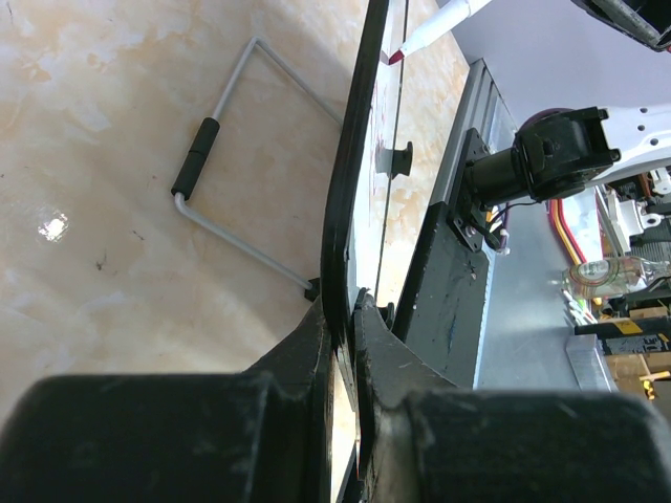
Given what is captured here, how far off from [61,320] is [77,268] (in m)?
0.022

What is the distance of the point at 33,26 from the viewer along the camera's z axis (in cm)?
18.3

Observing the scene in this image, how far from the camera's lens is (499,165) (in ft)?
1.567

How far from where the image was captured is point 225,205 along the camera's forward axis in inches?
9.50

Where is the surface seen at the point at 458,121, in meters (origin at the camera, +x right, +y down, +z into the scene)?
(0.162, -0.180, 0.561)

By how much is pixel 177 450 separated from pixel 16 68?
0.703 ft

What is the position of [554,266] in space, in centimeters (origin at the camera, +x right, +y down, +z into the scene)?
(39.5, 2.7, 75.5)

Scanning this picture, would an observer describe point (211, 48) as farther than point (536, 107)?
No

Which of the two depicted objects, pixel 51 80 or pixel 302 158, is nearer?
pixel 51 80

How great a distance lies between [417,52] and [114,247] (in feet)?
1.476

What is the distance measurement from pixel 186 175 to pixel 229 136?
0.160 ft

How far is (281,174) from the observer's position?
11.07 inches

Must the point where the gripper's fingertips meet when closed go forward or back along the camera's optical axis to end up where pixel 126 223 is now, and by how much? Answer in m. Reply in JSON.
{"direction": "forward", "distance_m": 0.046}

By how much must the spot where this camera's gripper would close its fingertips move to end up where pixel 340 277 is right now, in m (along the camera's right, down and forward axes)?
(-0.001, -0.013, -0.052)

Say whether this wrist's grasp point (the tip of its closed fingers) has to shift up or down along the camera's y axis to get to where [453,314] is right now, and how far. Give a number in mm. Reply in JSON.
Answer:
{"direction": "down", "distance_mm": 44}

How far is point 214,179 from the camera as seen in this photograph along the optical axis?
0.239 metres

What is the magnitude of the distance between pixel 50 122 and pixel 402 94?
35.4 cm

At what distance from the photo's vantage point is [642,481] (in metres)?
0.028

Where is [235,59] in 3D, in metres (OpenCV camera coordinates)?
(-0.071, -0.129, 0.273)

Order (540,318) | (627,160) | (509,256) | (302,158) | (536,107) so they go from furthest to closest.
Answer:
(536,107) → (540,318) → (509,256) → (627,160) → (302,158)

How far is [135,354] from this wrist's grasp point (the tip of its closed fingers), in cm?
10.5

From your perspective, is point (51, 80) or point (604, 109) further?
point (604, 109)

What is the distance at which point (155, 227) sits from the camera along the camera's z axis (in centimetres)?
20.6

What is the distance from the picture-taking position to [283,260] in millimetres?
266

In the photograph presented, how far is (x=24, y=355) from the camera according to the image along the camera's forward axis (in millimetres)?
155

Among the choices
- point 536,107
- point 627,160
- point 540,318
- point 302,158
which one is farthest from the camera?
point 536,107

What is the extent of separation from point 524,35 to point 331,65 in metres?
0.460
